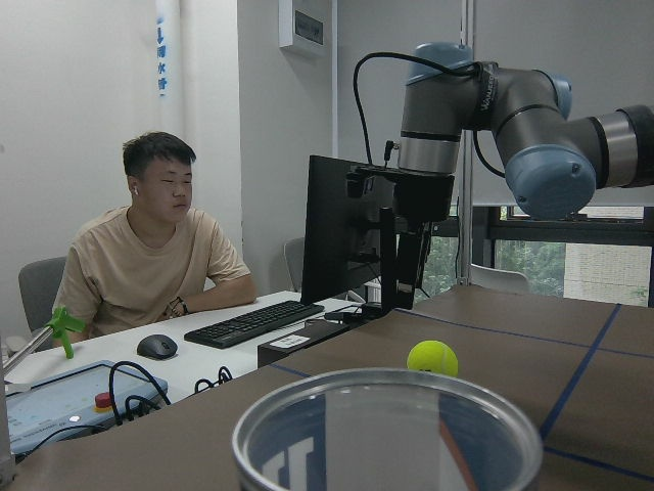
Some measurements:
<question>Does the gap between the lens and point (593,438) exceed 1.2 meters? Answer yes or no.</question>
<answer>No.</answer>
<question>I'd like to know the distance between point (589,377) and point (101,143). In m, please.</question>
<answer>2.43</answer>
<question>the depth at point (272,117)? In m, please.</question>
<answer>2.52</answer>
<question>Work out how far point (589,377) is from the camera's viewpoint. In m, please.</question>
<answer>0.70</answer>
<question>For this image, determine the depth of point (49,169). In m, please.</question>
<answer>2.25</answer>
